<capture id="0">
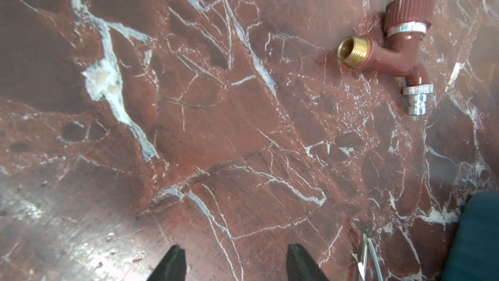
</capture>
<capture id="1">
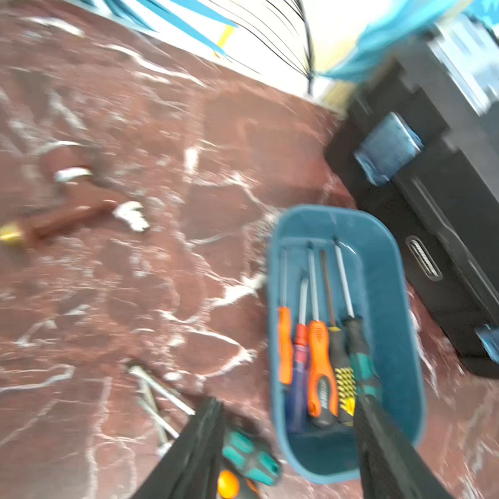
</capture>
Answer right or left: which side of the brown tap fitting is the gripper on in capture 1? right
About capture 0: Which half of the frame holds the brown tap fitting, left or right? right
